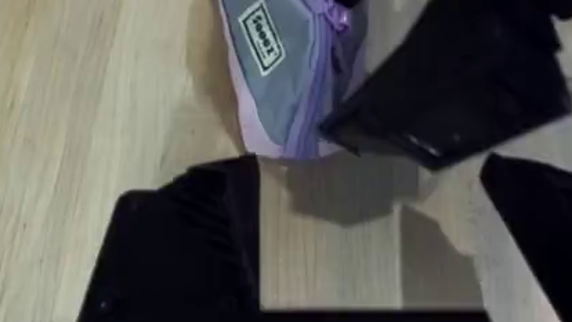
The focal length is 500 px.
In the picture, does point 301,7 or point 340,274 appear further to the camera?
point 340,274

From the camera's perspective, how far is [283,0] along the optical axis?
0.251m

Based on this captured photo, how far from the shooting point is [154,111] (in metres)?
0.307

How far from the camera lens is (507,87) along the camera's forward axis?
17.3 cm

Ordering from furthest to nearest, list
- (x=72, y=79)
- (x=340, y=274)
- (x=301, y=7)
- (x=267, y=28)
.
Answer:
(x=72, y=79)
(x=340, y=274)
(x=267, y=28)
(x=301, y=7)

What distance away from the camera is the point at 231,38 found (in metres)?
0.301

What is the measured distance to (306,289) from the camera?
28.2 centimetres

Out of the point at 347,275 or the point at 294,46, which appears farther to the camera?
the point at 347,275

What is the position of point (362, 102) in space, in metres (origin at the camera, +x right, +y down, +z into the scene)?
(0.030, -0.023, 0.201)

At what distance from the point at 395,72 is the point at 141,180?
168mm

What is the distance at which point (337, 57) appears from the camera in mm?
244

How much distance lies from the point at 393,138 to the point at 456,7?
0.057 m

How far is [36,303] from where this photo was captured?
263mm

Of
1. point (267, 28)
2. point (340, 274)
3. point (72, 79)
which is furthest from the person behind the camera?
point (72, 79)

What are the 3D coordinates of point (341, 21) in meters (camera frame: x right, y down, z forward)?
(0.026, -0.065, 0.234)

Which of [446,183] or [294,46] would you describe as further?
[446,183]

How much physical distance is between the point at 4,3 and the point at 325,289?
0.275 metres

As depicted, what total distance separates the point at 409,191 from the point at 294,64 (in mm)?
111

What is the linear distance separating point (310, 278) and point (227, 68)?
14.0 cm

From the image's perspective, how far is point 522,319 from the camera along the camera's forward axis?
291 millimetres

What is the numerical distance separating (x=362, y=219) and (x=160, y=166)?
0.123 m

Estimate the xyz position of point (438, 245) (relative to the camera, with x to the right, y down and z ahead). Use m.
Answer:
(0.088, 0.048, 0.300)

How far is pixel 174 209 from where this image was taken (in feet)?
0.440
